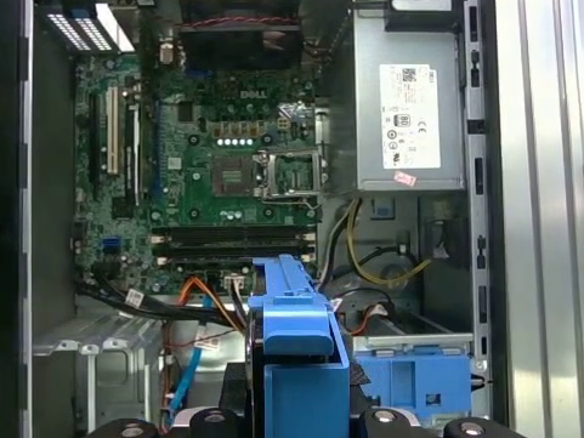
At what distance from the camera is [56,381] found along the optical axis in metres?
0.399

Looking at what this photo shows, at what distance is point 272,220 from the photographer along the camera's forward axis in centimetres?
48.8

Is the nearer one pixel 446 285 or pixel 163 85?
pixel 446 285

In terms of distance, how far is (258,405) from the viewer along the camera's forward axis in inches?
4.96

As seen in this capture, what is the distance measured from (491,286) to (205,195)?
0.889ft

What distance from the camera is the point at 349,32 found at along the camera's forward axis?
0.372m

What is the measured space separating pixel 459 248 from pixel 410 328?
0.088 meters

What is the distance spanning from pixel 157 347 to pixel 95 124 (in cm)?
22.8

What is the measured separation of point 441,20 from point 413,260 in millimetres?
243

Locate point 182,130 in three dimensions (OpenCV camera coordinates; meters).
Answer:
(-0.111, -0.090, 0.480)

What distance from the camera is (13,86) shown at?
0.314 m

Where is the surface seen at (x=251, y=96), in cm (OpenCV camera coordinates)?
(-4.1, -12.5, 48.7)

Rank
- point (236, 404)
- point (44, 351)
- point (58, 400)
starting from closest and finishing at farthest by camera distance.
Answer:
point (236, 404) → point (44, 351) → point (58, 400)

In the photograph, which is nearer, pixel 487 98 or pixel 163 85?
pixel 487 98

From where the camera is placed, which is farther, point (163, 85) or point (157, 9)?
point (163, 85)

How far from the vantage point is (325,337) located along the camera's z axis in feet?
0.396

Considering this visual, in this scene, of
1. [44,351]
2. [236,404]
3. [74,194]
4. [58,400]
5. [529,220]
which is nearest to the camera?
[236,404]

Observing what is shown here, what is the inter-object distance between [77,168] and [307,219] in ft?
0.778

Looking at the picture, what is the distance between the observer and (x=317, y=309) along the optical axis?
0.133 m

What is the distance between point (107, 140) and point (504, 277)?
0.374m

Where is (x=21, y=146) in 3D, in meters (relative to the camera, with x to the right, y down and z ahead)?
(-0.187, -0.050, 0.319)

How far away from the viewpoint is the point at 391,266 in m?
0.510

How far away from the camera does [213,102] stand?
0.483 meters
